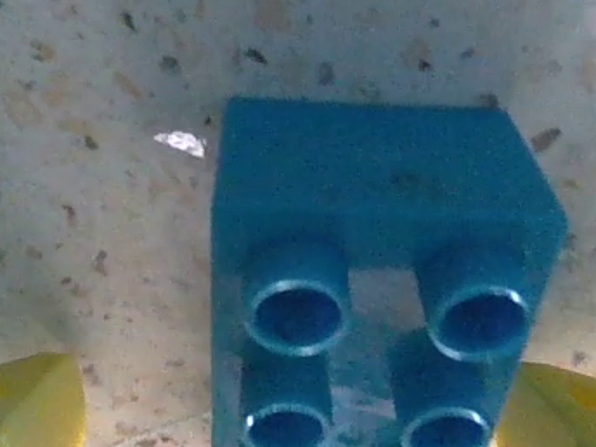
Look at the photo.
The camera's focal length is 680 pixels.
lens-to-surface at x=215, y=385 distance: 7 cm
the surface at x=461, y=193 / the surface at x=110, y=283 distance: 5 cm
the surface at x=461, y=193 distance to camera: 6 cm
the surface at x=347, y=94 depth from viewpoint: 7 cm
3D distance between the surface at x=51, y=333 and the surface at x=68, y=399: 1 cm
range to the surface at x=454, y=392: 7 cm
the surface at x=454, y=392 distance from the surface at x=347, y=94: 3 cm
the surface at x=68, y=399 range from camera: 9 cm
